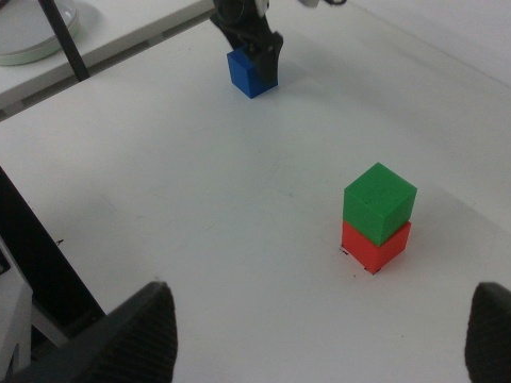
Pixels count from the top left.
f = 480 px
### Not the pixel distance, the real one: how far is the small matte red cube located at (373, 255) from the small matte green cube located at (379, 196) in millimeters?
78

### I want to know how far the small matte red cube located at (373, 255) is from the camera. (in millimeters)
493

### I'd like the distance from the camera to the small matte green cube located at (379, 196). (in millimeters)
446

